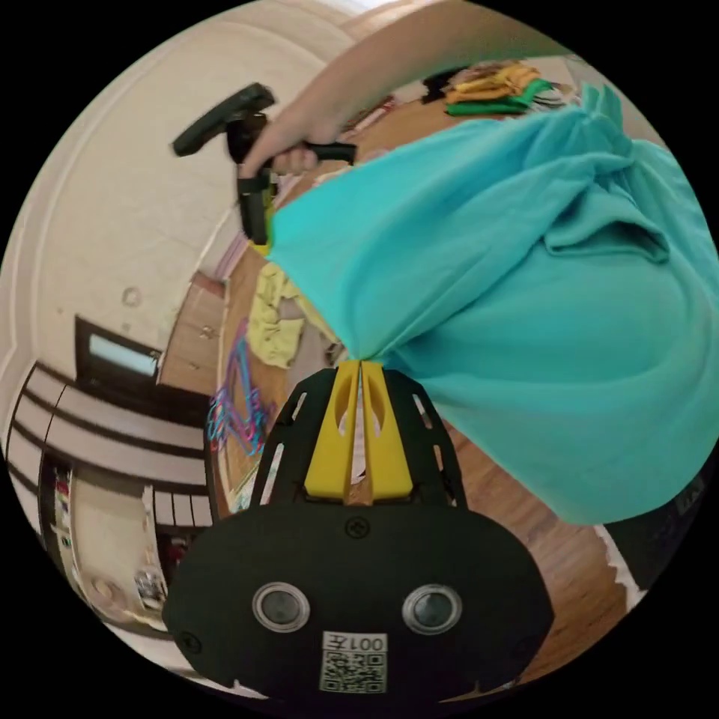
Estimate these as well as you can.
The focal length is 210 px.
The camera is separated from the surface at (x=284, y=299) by 64.5 cm.
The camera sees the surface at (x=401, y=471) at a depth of 6.7 cm.
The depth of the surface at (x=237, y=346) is 79.9 cm.
